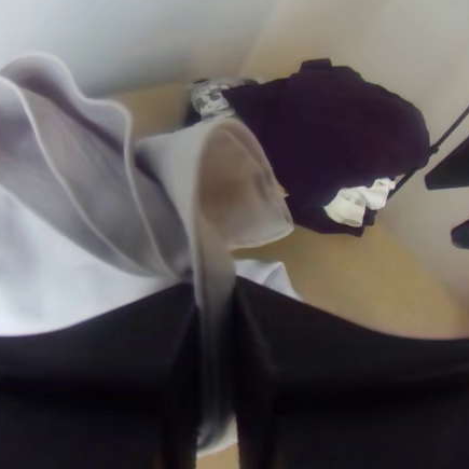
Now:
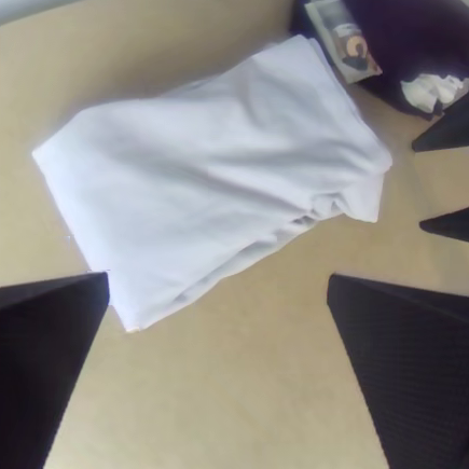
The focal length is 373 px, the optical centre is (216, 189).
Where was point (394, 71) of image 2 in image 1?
[306, 196]
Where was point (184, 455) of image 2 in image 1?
out of view
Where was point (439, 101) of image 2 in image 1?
[369, 210]
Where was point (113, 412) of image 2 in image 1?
out of view
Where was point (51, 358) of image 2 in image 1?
on the gripper
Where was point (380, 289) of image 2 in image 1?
on the gripper
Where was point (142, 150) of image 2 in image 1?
out of view
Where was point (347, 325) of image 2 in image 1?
on the gripper
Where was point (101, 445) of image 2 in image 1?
out of view
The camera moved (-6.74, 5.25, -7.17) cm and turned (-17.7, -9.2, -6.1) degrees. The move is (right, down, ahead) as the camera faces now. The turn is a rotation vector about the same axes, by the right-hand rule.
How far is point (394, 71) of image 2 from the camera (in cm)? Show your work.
Match in image 1: (306, 196)
Lens distortion: too large to triangulate
Estimated depth ≈ 40.3 cm
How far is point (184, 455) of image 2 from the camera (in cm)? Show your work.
Match in image 1: out of view, so can't triangulate
Estimated depth ≈ 23.3 cm
